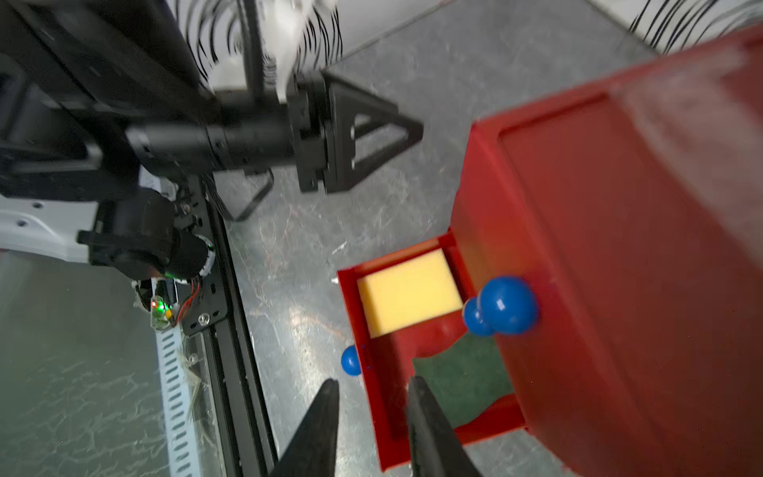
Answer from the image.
To keep clear of the blue knob at pixel (507, 303), which way should the gripper head, left or right, from the camera's view? Answer: left
Would the blue knob at pixel (507, 303) need a longer hook than the yellow sponge at pixel (409, 293) to pull it in to the camera? Answer: no
